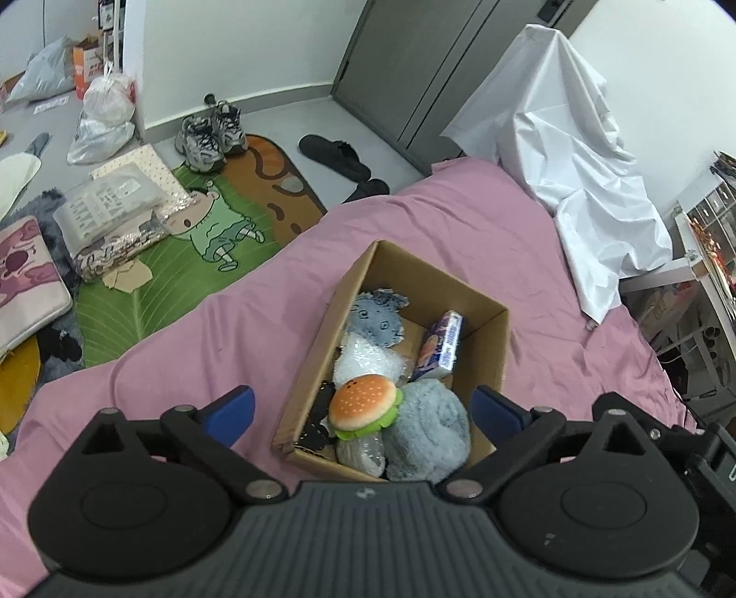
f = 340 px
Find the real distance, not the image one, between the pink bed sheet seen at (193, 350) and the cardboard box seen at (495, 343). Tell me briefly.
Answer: About 10.8 in, straight-line.
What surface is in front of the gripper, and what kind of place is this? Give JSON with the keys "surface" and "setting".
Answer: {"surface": "a surface covered with pink cloth", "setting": "a cluttered indoor room"}
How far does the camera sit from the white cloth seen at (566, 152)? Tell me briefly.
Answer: The white cloth seen at (566, 152) sits about 24.8 in away.
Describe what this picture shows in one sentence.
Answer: A black gripper is held over an open cardboard box of soft and wrapped items on pink fabric, with shoes, mats and bags on the floor beyond.
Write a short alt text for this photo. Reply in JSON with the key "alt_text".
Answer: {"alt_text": "An open cardboard box holding a toy burger, a fluffy grey item and other small things, seen from above between two black gripper fingers"}
